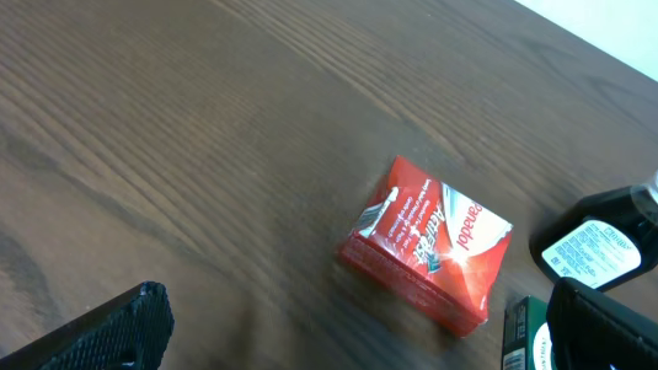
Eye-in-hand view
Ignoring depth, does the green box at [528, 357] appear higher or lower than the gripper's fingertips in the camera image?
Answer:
lower
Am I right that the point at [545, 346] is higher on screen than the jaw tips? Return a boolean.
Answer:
false
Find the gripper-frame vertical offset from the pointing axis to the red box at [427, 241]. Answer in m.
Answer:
down by 0.064 metres
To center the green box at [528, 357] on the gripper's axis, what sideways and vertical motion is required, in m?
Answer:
right by 0.093 metres, down by 0.109 metres
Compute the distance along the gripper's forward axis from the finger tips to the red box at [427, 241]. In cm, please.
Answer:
around 10.7 centimetres
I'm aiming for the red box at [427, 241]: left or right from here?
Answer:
right
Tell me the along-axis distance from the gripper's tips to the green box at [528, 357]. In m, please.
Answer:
around 0.068 metres
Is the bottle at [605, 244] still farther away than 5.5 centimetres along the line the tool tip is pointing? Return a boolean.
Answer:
true
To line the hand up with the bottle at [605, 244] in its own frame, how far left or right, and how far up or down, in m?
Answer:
right by 0.151 metres, down by 0.073 metres
